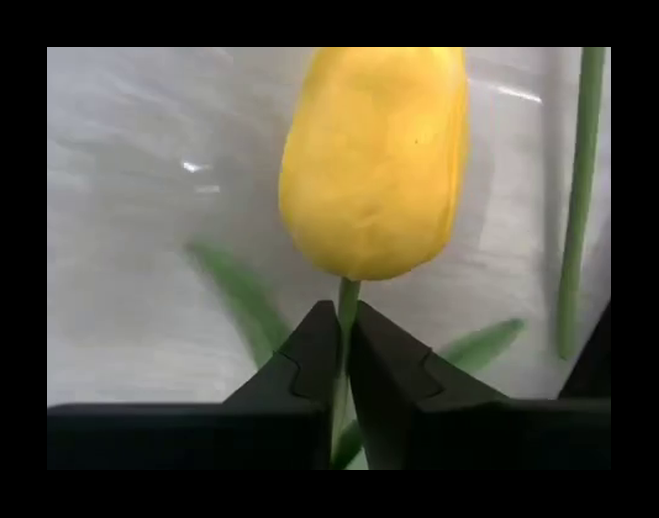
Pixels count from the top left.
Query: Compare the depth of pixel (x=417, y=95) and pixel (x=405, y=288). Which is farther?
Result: Pixel (x=405, y=288).
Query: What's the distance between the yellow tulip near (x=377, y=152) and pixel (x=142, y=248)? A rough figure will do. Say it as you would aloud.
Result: Three inches.
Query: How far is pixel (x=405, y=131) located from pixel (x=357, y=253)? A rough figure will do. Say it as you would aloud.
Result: One inch.
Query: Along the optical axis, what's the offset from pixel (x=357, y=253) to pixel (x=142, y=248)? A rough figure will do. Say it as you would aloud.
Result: One inch.
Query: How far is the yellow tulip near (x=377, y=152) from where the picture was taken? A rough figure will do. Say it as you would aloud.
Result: Three inches.
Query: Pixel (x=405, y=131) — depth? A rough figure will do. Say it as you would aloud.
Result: Three inches.
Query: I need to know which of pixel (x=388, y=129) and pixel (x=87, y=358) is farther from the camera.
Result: Pixel (x=87, y=358).
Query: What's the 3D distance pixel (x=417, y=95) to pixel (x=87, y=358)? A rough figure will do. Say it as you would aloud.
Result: Five inches.
